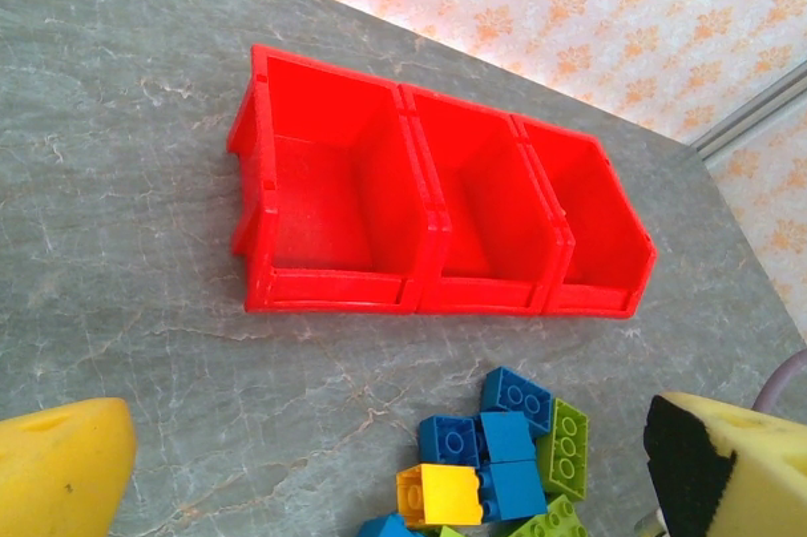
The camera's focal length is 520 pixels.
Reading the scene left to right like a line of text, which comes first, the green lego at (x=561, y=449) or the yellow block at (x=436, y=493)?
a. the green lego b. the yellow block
b
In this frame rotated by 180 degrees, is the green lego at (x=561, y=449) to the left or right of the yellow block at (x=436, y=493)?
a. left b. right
a
